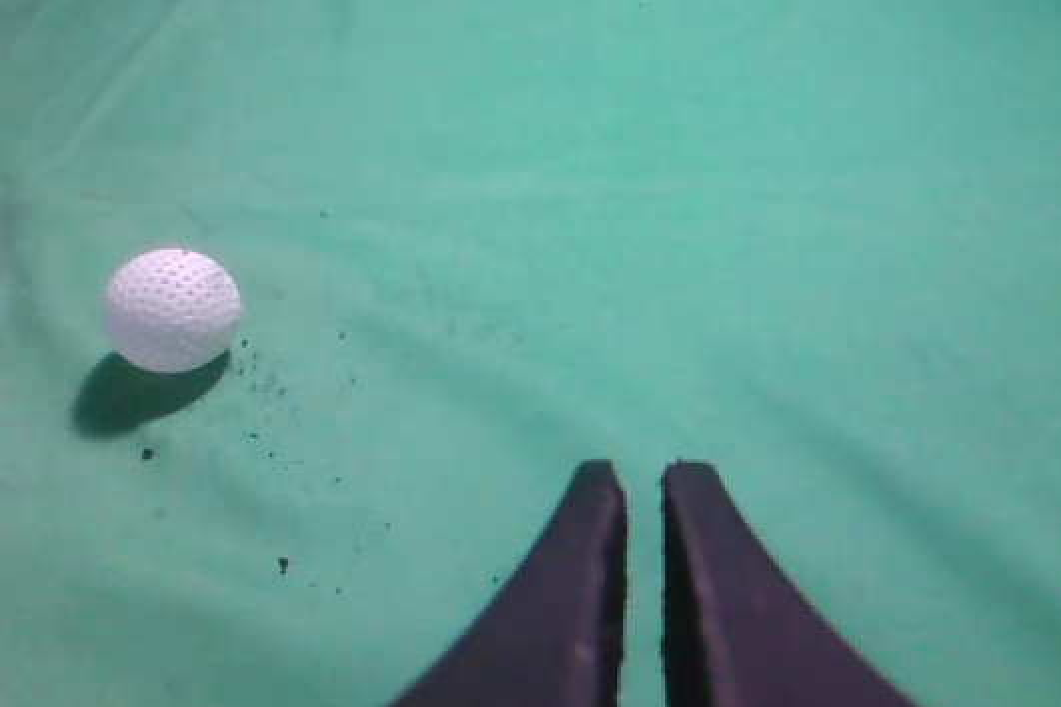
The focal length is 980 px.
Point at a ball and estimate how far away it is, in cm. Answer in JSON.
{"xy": [172, 308], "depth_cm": 29.3}
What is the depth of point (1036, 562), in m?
0.243
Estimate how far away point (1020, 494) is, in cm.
25.9
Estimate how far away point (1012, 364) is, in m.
0.294
